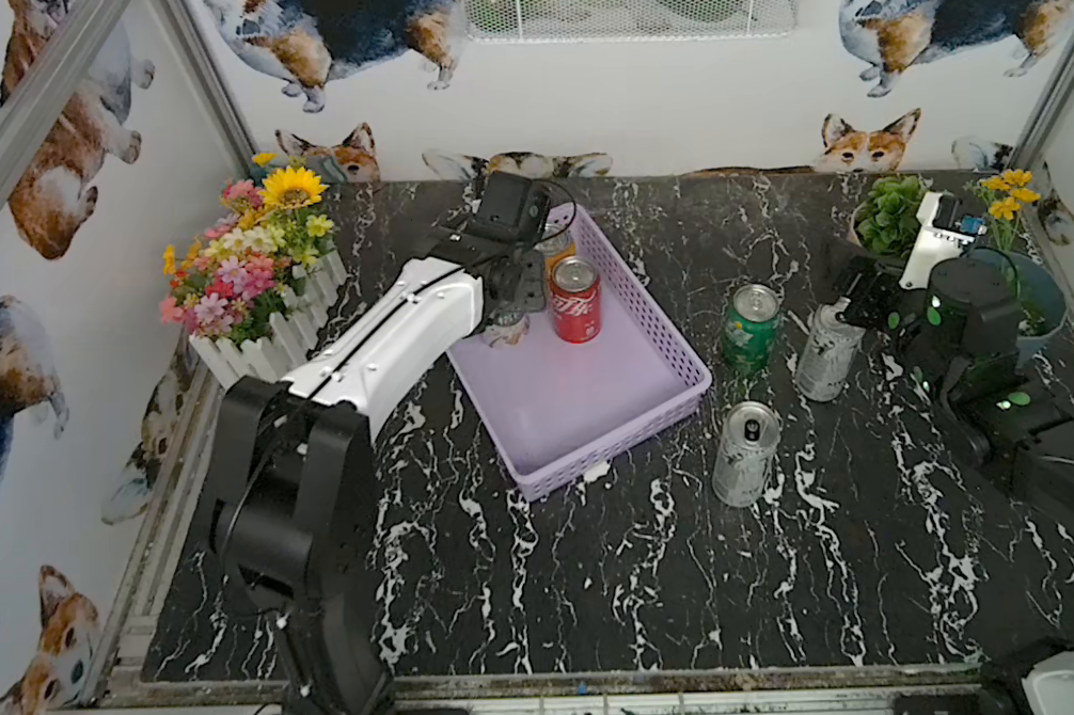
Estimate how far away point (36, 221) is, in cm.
76.7
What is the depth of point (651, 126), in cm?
122.2
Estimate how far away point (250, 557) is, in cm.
49.5
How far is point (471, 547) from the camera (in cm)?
88.2
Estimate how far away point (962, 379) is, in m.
0.62
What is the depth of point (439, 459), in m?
0.95
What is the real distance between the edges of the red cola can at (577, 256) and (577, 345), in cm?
12.4
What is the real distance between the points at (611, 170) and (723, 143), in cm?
18.1
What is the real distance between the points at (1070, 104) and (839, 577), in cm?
75.2
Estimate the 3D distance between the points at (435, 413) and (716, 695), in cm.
44.9
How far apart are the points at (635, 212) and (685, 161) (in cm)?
13.0
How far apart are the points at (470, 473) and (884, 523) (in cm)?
47.8
